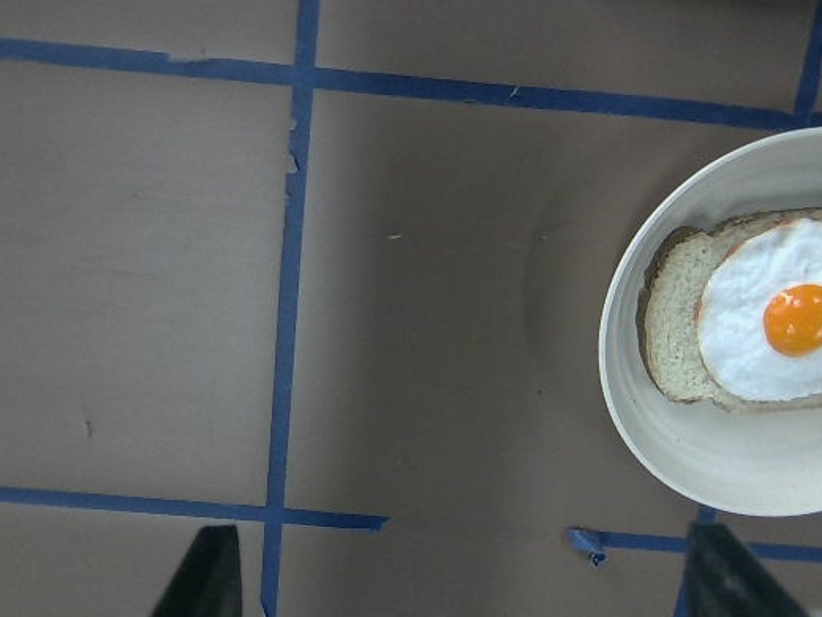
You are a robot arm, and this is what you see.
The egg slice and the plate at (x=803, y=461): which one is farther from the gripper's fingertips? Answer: the plate
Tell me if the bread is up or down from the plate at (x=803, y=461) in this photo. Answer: up
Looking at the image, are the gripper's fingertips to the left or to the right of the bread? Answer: left
